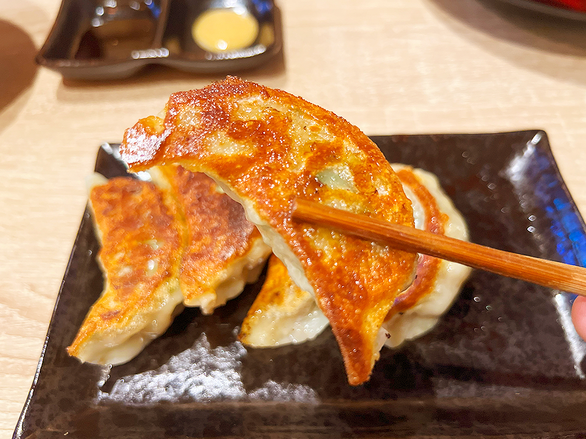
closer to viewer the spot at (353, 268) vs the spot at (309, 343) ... the spot at (353, 268)
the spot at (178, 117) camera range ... 12.9cm
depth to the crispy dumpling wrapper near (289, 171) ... 12.3cm
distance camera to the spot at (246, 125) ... 12.8cm
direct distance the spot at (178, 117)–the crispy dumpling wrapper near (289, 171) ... 3.3cm
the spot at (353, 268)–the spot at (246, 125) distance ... 4.5cm
